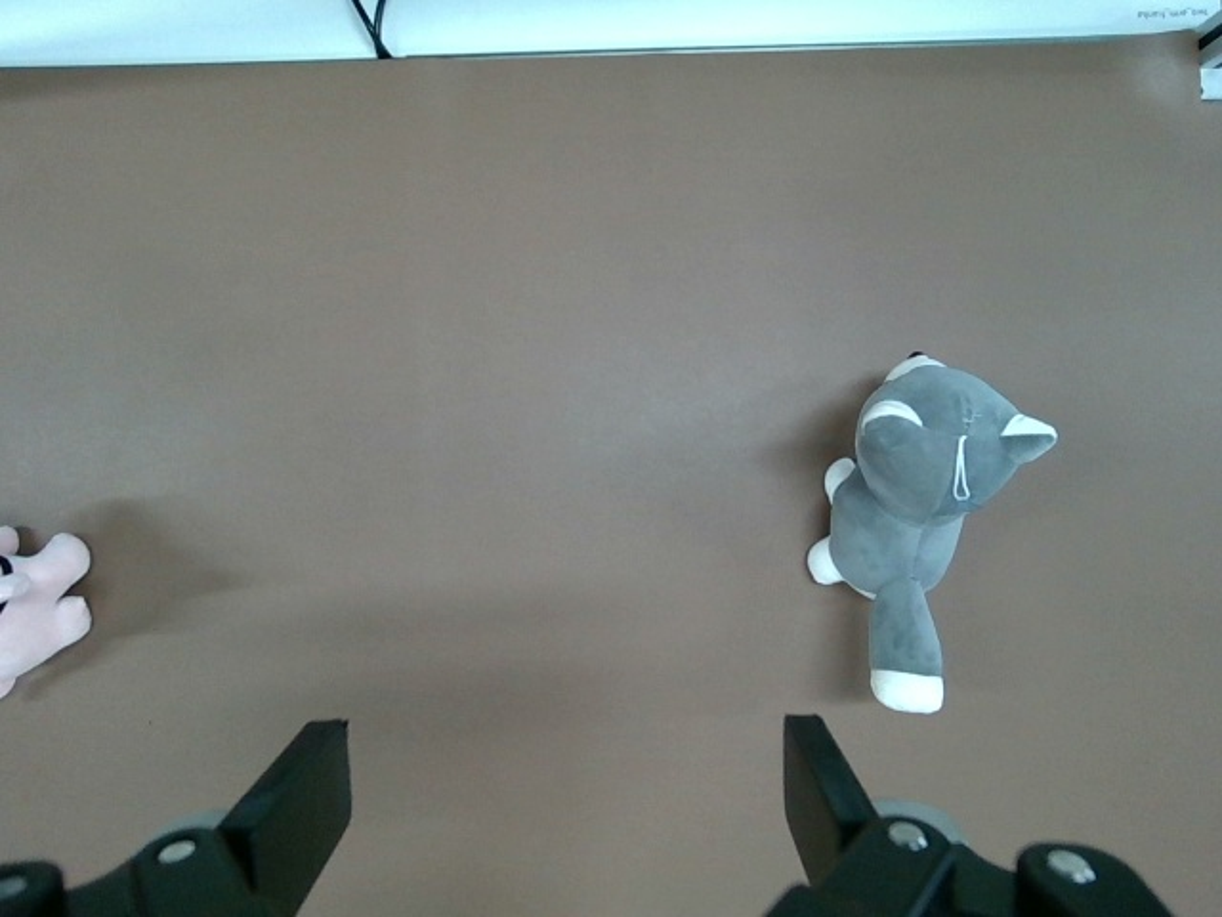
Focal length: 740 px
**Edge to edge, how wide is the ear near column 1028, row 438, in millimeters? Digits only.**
31

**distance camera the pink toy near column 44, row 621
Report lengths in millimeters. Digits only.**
594

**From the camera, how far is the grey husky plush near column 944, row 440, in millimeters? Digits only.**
513

